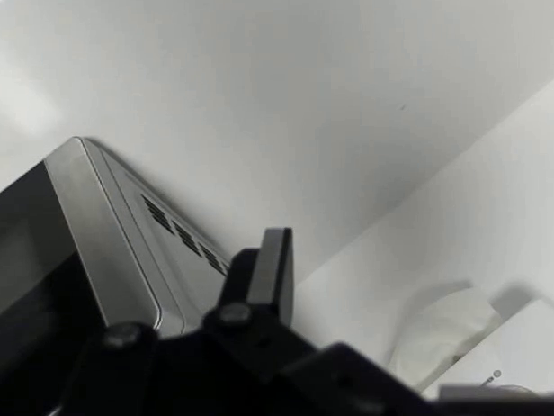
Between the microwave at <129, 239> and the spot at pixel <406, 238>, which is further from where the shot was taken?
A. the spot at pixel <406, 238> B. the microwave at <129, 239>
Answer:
A. the spot at pixel <406, 238>
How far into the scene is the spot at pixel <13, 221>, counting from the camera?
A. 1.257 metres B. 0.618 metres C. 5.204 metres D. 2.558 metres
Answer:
B. 0.618 metres
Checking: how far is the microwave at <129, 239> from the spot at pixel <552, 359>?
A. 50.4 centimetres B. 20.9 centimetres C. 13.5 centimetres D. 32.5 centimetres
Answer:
A. 50.4 centimetres
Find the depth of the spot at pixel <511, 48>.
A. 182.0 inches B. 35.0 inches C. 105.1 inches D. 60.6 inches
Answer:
B. 35.0 inches
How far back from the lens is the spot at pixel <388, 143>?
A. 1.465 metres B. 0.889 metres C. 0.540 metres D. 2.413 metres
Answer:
B. 0.889 metres
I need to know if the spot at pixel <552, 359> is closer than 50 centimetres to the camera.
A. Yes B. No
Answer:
B. No
